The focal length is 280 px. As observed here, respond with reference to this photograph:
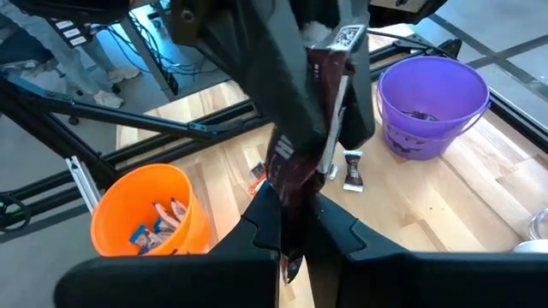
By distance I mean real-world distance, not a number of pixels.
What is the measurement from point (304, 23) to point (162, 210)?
0.427 metres

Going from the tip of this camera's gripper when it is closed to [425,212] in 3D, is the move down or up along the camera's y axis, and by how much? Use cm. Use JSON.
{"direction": "down", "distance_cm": 7.2}

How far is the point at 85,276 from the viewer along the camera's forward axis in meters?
0.034

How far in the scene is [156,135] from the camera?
1.984 feet

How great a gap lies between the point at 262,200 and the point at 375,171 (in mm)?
427

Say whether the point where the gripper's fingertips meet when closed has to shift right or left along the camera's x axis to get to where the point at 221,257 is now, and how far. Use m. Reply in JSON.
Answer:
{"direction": "left", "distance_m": 0.017}

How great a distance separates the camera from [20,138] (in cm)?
212.7

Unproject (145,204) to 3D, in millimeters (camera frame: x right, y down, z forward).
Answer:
(-209, 86, 460)

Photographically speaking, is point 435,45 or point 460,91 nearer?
point 460,91

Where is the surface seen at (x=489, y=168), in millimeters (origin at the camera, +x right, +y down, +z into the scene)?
(345, 25, 439)

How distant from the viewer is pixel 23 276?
1428mm

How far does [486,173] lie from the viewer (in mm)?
435

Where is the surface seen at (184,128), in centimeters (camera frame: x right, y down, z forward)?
(-16.8, -4.5, 53.2)

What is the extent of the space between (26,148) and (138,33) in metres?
1.429

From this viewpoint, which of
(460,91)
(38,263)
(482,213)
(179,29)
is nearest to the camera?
(179,29)

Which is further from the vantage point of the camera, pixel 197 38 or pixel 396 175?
pixel 396 175

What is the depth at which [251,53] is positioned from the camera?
0.089 meters

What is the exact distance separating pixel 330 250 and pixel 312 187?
0.025 metres

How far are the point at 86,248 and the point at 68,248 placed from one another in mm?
116

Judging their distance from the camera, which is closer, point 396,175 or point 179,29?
point 179,29

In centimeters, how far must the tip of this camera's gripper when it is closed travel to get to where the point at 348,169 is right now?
38.3

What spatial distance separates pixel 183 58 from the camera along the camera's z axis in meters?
2.087

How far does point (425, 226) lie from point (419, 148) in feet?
0.389

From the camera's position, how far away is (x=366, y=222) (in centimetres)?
42.7

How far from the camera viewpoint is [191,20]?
4.11 inches

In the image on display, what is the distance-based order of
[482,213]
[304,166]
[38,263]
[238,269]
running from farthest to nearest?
1. [38,263]
2. [482,213]
3. [304,166]
4. [238,269]

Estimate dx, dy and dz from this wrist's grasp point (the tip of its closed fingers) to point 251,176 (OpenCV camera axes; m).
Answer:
(-0.050, 0.026, 0.410)
